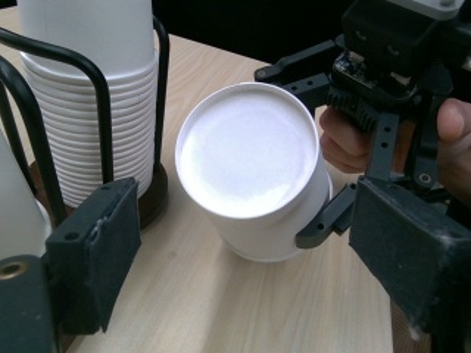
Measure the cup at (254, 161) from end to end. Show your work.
Physical size ≈ 7.4 cm
Endpoints: (204, 98), (305, 225)
Size in pixels = √((305 - 204)² + (225 - 98)²) = 162 px
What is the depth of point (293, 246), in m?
0.17
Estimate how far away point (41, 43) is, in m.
0.13
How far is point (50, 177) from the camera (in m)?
0.14
